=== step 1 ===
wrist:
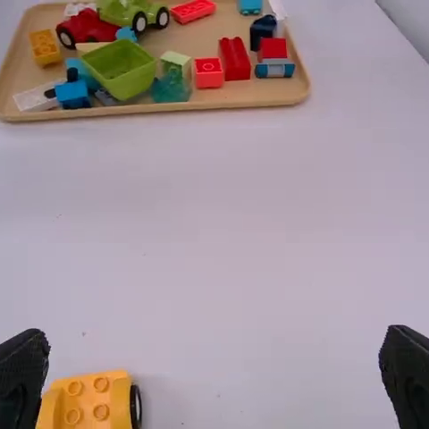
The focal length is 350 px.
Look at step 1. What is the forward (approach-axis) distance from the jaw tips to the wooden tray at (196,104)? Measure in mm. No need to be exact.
348 mm.
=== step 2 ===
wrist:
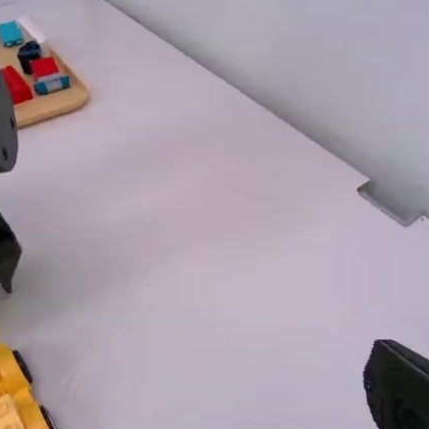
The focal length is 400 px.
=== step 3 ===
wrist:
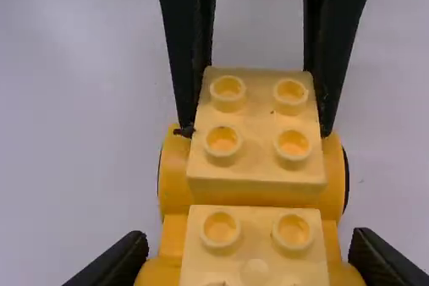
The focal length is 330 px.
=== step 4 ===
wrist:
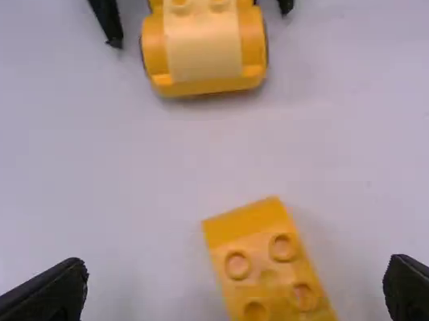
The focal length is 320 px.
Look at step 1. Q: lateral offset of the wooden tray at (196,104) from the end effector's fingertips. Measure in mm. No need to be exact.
23 mm left.
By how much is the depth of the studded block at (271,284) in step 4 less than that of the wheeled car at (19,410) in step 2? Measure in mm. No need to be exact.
153 mm.
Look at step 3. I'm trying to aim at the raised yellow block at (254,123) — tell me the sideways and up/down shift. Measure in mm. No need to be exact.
0 mm right and 37 mm up.
